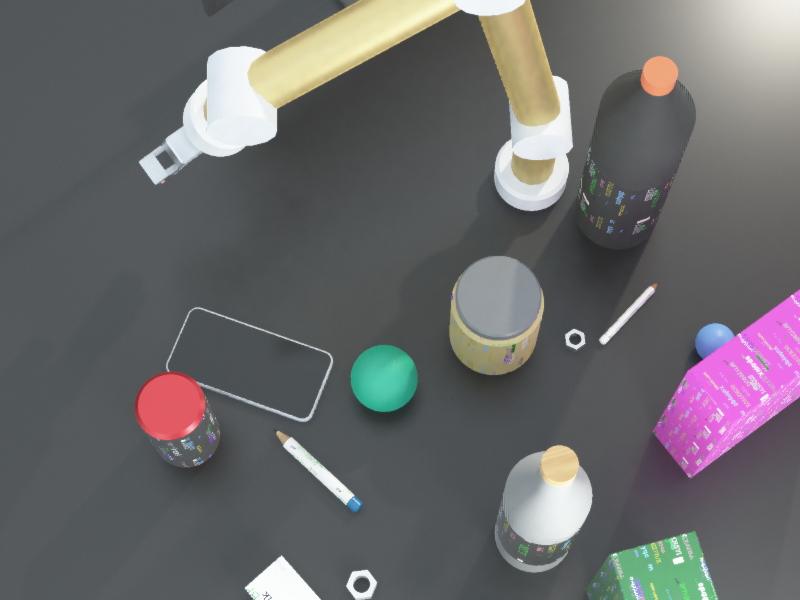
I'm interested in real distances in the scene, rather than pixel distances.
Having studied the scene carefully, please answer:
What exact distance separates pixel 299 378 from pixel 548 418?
0.255 meters

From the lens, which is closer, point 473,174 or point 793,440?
point 793,440

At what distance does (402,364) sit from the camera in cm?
149.4

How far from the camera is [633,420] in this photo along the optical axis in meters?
1.535

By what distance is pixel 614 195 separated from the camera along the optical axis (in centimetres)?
147.2

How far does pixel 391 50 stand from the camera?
1.676 m

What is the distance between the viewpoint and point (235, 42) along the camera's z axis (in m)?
1.681

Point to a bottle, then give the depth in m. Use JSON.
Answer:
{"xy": [634, 154], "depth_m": 1.378}

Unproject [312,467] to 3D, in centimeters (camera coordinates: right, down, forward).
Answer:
(-8.7, 16.6, 151.0)

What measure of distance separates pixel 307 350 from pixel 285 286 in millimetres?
77

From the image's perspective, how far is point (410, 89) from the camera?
1660 mm

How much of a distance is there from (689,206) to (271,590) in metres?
0.592

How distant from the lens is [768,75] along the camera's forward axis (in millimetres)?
1660

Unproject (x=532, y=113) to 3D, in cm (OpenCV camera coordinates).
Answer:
(12.4, -17.4, 142.4)

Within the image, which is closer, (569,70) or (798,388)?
(798,388)

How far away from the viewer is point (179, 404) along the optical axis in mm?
1419

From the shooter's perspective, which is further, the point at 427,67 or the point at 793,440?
the point at 427,67

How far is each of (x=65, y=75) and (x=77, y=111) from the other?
0.047 m
